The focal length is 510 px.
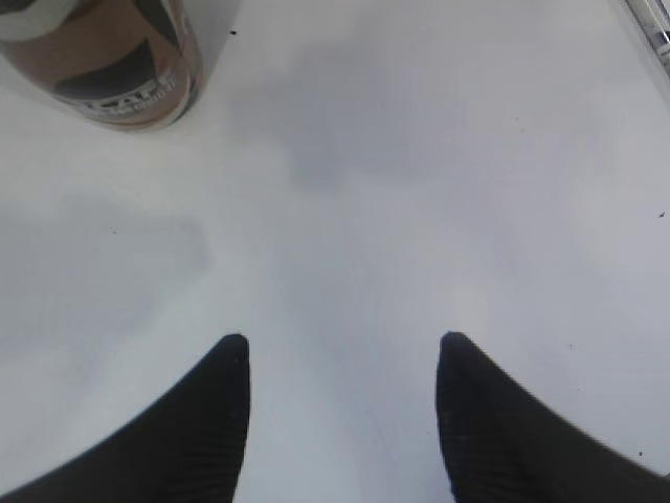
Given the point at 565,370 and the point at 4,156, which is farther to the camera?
the point at 565,370

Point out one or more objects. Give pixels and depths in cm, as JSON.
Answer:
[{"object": "coffee", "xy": [110, 63], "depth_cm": 14.8}]

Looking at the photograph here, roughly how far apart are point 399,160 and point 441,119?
0.096 ft

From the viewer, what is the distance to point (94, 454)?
73mm

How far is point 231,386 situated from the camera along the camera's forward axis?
0.330 feet

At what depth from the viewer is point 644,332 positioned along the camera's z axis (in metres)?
0.27

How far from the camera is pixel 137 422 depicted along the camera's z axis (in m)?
0.08

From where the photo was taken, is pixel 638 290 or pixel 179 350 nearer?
pixel 179 350

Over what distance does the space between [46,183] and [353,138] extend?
13.7 cm

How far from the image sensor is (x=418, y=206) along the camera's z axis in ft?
0.82

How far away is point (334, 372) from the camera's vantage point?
0.24 m

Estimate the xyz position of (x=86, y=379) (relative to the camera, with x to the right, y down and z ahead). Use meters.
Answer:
(-0.109, 0.064, 0.228)

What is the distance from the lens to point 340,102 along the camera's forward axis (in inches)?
9.62

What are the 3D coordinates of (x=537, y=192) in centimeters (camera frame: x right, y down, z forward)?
(10.2, -2.1, 25.9)

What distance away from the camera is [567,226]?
0.26 meters

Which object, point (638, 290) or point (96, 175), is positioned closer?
point (96, 175)

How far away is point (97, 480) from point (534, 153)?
0.24 m

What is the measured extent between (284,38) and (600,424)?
248 mm
